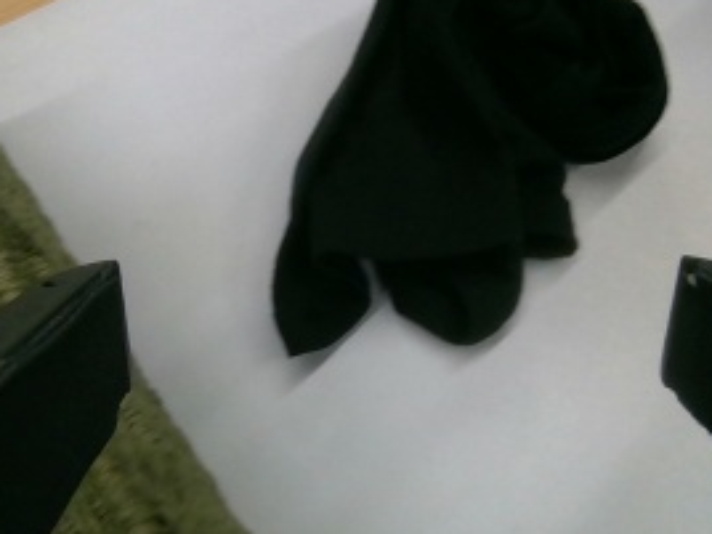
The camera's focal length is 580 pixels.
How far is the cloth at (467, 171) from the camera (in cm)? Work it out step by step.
Actual size ~ 12.2 cm
Edges: (329, 104), (573, 222)
Size in pixels = sqrt((573 - 329)**2 + (222 - 104)**2) = 271 px
Distance from the camera = focal length * actual size / size in pixels = 580 * 12.2 / 271 = 26.1 cm
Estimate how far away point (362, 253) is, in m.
0.234
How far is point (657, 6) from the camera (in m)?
0.363
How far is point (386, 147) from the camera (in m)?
0.252
